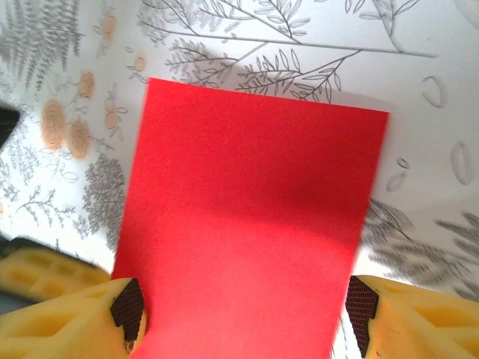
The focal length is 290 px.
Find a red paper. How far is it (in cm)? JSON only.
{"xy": [247, 201], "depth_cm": 11.8}
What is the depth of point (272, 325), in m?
0.119
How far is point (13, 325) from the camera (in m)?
0.064
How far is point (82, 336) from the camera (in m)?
0.060
